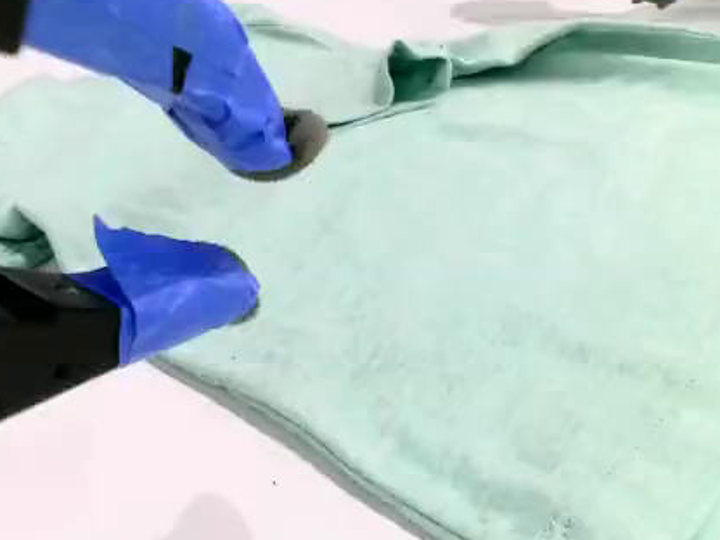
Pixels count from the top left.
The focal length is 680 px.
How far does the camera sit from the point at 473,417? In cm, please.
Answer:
24.7
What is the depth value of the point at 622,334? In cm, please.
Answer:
27.4
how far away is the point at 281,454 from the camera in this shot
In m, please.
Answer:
0.241
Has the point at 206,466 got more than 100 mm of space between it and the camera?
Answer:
yep
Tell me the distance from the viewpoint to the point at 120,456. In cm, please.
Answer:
24.3
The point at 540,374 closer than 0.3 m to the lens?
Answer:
yep
